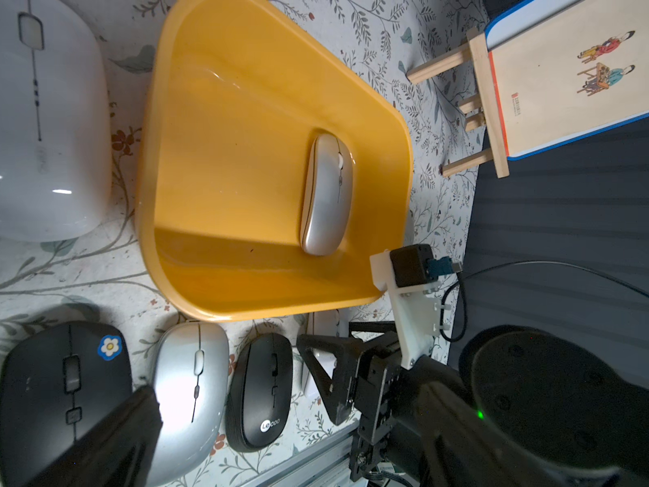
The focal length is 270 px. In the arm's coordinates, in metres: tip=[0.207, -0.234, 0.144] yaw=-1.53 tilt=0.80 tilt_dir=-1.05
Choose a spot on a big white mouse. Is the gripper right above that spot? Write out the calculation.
Big white mouse: at (20, 118)
Where the gripper would land: (162, 303)
Error right in the picture ≈ -0.060 m
Error up in the picture ≈ 0.097 m
Picture right, in the arm's axes = (cos(yaw), sin(yaw)) = (cos(-1.53), sin(-1.53)) = (0.041, -0.999)
Picture up, in the arm's axes = (-sin(yaw), cos(yaw)) = (0.999, 0.041)
Move = error right × picture right + error up × picture up = -0.060 × (0.041, -0.999) + 0.097 × (0.999, 0.041) = (0.094, 0.064) m
Target = tip + move = (0.207, -0.234) + (0.094, 0.064) = (0.301, -0.170) m
Distance to move = √(0.094² + 0.064²) = 0.114 m
Lined up (within 0.02 m)? 0.114 ≥ 0.02, so no
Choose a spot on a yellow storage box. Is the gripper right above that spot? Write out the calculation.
Yellow storage box: at (235, 139)
Where the gripper would land: (162, 303)
Error right in the picture ≈ 0.057 m
Error up in the picture ≈ 0.109 m
Picture right, in the arm's axes = (cos(yaw), sin(yaw)) = (cos(-1.53), sin(-1.53)) = (0.041, -0.999)
Picture up, in the arm's axes = (-sin(yaw), cos(yaw)) = (0.999, 0.041)
Move = error right × picture right + error up × picture up = 0.057 × (0.041, -0.999) + 0.109 × (0.999, 0.041) = (0.111, -0.052) m
Target = tip + move = (0.207, -0.234) + (0.111, -0.052) = (0.318, -0.286) m
Distance to move = √(0.111² + (-0.052)²) = 0.123 m
Lined up (within 0.02 m)? 0.123 ≥ 0.02, so no
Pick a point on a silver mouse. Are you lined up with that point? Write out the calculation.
Silver mouse: at (327, 193)
Where the gripper would land: (162, 303)
Error right in the picture ≈ 0.139 m
Error up in the picture ≈ 0.072 m
Picture right, in the arm's axes = (cos(yaw), sin(yaw)) = (cos(-1.53), sin(-1.53)) = (0.041, -0.999)
Picture up, in the arm's axes = (-sin(yaw), cos(yaw)) = (0.999, 0.041)
Move = error right × picture right + error up × picture up = 0.139 × (0.041, -0.999) + 0.072 × (0.999, 0.041) = (0.078, -0.136) m
Target = tip + move = (0.207, -0.234) + (0.078, -0.136) = (0.285, -0.370) m
Distance to move = √(0.078² + (-0.136)²) = 0.157 m
Lined up (within 0.02 m)? 0.157 ≥ 0.02, so no
